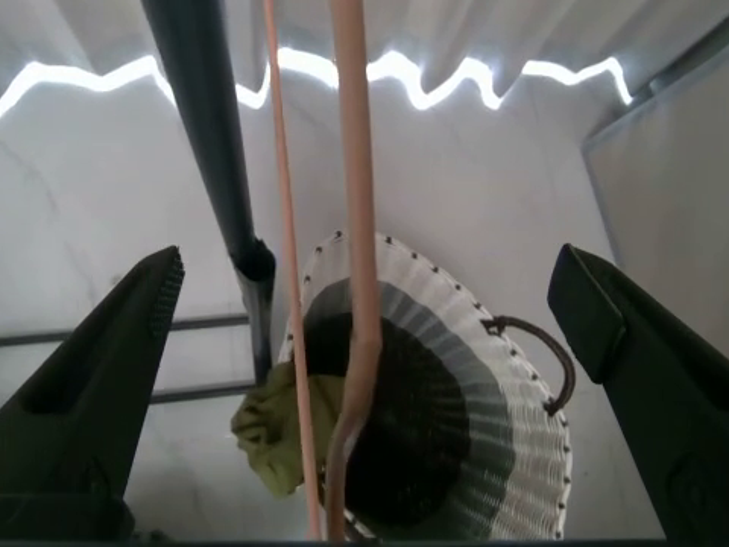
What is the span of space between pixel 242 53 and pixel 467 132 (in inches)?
22.45

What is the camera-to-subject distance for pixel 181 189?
1057 millimetres

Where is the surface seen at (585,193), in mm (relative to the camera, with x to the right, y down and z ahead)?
(554, -202, 1261)

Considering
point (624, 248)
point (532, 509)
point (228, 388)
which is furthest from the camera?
point (624, 248)

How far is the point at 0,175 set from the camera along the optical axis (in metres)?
0.985

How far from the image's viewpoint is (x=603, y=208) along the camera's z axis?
49.48 inches

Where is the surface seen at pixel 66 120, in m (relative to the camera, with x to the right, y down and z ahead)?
(-0.672, -0.344, 1.037)

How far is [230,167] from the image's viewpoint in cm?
19.7

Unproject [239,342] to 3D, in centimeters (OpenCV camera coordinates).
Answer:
(-26.8, 14.6, 101.4)

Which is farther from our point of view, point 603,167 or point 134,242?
point 603,167

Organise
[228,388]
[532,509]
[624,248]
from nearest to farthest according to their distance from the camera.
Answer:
1. [532,509]
2. [228,388]
3. [624,248]

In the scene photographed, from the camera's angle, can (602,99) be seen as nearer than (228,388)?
No

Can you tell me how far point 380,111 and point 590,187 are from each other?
22.30 inches

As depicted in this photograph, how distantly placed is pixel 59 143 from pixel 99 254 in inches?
10.80

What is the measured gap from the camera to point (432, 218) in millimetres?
1162

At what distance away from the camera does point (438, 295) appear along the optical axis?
0.716 m

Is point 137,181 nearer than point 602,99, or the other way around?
point 137,181

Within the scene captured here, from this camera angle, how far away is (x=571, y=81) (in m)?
1.324

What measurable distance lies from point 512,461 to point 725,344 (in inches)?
22.95

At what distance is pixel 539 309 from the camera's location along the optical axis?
1.162 metres

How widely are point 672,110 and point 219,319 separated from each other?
1.075 metres

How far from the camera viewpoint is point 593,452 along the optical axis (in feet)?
3.644

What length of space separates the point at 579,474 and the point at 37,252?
4.150 feet
